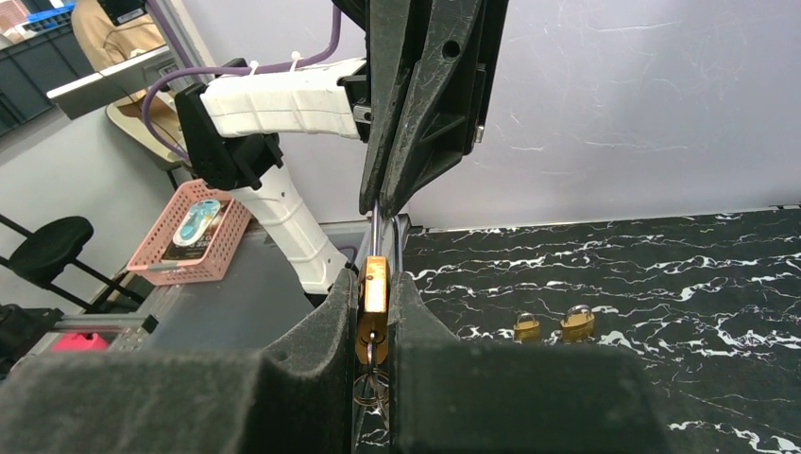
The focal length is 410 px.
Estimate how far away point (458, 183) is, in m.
0.83
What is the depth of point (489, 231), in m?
0.82
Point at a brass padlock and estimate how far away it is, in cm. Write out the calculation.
Pixel: (576, 323)
Endpoints: (560, 324), (593, 322)
Size in pixels = sqrt((593 - 560)^2 + (324 - 322)^2) = 33 px
True size: about 4.4 cm
Distance = focal length * true size / size in pixels = 410 * 4.4 / 33 = 54.7 cm
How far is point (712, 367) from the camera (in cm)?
52.4
